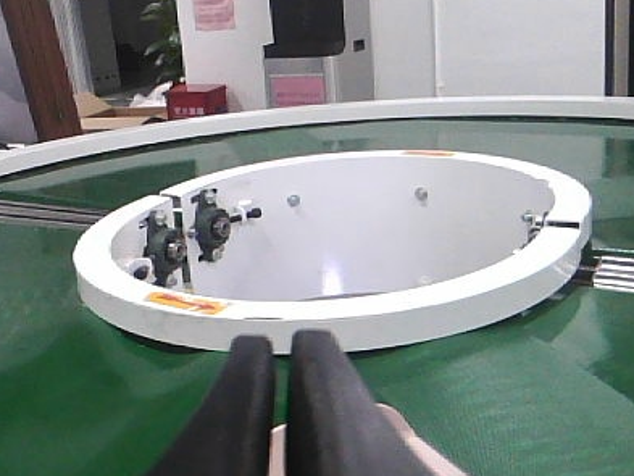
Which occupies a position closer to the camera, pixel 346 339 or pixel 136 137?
pixel 346 339

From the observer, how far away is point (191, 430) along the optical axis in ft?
0.321

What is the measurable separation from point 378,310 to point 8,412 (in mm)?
301

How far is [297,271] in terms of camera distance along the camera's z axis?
1221mm

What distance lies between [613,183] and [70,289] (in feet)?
2.424

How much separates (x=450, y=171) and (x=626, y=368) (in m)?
0.577

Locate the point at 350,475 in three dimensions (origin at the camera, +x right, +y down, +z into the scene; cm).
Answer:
(0.3, 2.4, 8.4)

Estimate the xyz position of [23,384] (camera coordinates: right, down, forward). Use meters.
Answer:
(-0.242, 0.121, 0.664)

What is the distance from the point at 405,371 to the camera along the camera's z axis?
64.0 centimetres

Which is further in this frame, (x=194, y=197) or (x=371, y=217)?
(x=371, y=217)

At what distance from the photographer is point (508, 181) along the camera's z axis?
3.543ft

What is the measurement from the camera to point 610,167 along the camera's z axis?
120.9 cm

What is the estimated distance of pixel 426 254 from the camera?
1.208 m

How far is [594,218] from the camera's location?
3.224ft

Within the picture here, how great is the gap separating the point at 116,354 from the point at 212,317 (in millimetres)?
97

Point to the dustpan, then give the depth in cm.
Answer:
(460,470), 51.9 cm

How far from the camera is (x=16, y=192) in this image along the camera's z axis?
51.98 inches

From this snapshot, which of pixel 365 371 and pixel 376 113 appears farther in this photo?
pixel 376 113
